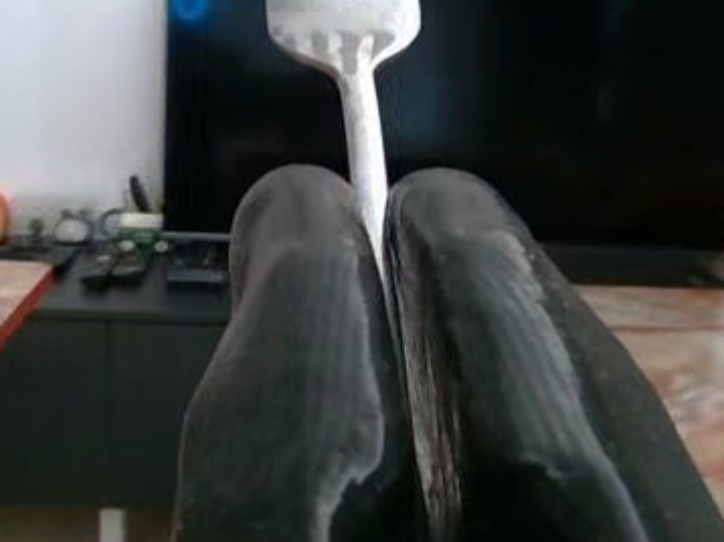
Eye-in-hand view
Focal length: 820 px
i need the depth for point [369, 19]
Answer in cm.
Maybe 12.0cm.

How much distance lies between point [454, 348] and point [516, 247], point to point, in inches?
The distance is about 0.6in.

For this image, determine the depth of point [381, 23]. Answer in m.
The depth is 0.120m.

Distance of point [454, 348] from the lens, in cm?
6.7cm.

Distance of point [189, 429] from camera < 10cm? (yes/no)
Yes

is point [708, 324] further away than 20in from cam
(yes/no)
Yes

